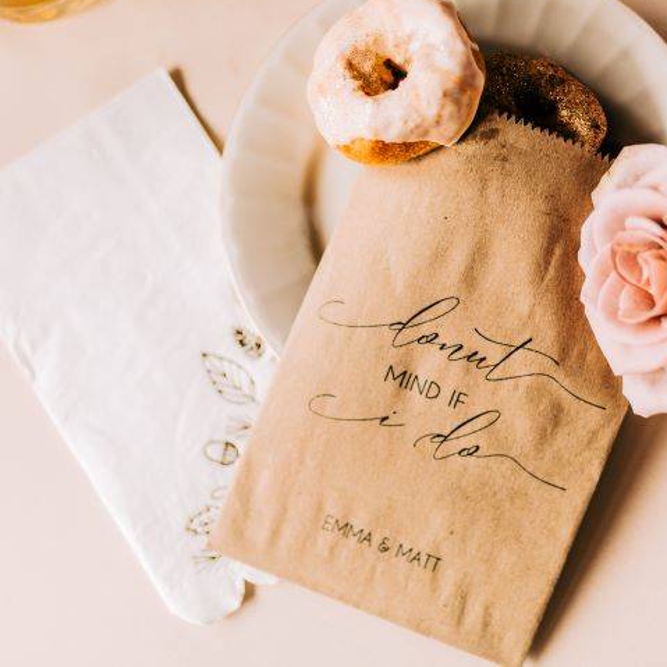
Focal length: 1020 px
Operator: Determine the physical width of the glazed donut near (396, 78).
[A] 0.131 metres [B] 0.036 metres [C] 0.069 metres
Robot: [C] 0.069 metres
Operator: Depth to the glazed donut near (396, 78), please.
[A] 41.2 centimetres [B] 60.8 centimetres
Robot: [A] 41.2 centimetres
